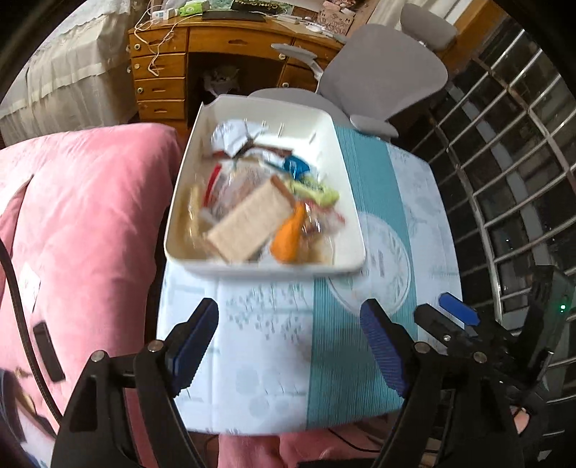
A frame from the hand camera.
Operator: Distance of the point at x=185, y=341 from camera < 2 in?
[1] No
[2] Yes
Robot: [1] No
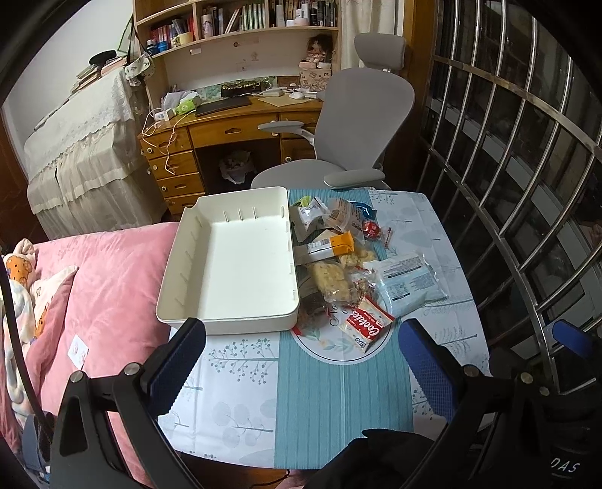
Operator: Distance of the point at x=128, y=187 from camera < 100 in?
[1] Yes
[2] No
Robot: [1] Yes
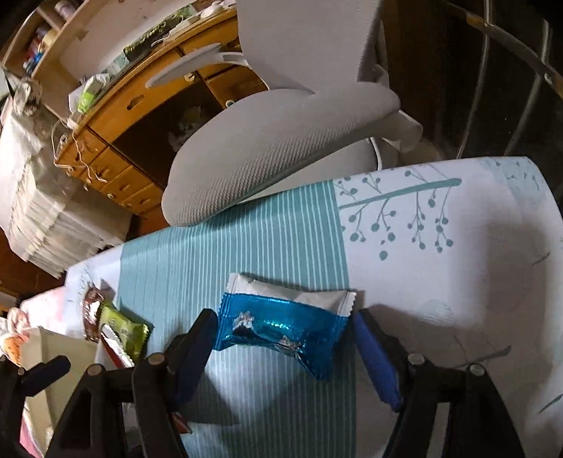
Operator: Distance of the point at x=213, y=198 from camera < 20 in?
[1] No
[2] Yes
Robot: [2] Yes
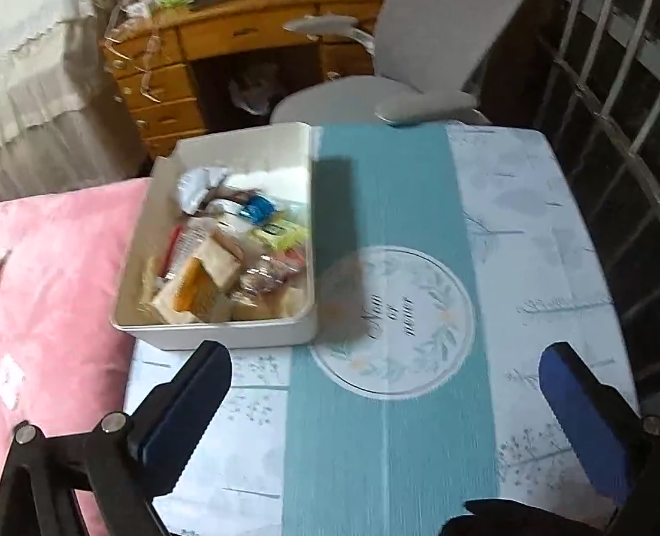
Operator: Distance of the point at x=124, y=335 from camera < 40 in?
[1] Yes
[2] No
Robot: [1] Yes
